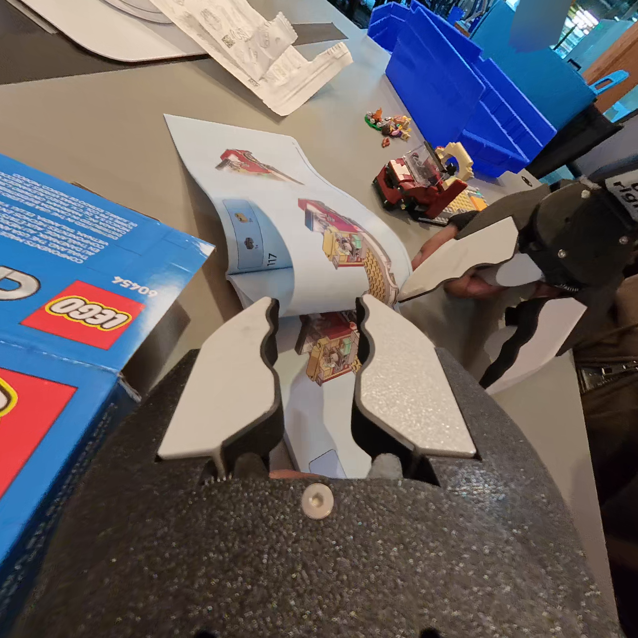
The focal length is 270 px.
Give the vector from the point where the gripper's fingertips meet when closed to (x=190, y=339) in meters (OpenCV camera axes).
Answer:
(-0.074, 0.022, 0.013)

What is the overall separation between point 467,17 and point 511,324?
6843 mm

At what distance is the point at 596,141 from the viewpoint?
2.539 ft

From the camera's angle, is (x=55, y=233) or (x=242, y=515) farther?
(x=55, y=233)

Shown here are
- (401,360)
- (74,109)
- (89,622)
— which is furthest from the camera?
(74,109)

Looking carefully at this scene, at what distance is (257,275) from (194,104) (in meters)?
0.203

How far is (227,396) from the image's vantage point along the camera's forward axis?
7.5cm

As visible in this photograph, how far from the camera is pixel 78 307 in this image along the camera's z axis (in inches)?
3.02

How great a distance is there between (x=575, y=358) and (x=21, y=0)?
66.2 centimetres

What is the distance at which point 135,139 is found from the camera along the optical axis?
0.207 m

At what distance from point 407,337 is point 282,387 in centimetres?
9.1

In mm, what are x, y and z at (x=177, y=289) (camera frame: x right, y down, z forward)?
(-52, -11, 98)

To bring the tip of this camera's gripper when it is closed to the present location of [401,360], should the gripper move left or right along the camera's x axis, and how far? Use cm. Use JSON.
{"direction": "right", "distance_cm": 2.8}

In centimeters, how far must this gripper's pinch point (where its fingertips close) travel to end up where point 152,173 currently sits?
16.6

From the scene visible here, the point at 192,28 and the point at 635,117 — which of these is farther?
the point at 635,117

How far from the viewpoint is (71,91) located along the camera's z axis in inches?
7.96

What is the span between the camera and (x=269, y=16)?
0.434 m

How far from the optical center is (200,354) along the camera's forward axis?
9.0cm

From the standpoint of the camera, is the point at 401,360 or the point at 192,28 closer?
the point at 401,360

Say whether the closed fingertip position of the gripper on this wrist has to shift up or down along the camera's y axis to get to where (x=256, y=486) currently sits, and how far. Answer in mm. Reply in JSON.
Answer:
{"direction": "down", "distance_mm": 42}

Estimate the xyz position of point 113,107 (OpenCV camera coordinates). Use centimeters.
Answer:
(-16.3, -16.8, 21.2)

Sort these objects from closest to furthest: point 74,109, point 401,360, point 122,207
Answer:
point 401,360
point 122,207
point 74,109

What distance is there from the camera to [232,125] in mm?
265

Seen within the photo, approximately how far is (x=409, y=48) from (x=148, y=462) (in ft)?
2.334

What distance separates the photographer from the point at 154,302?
0.090 metres

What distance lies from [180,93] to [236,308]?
23.3 cm

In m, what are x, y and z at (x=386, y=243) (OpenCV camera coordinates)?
(0.048, -0.054, 0.189)
